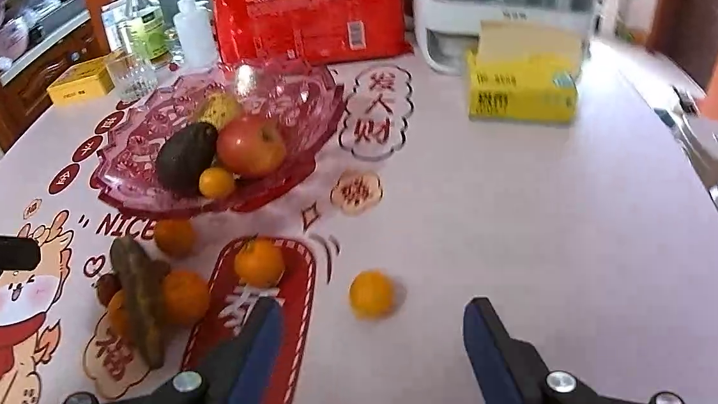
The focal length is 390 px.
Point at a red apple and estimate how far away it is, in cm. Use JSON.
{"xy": [252, 147], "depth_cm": 35.3}
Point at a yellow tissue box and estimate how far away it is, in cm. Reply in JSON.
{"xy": [532, 87], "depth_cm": 40.8}
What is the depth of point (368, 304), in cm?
26.8
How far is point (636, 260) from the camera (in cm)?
29.4
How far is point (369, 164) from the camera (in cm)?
40.6
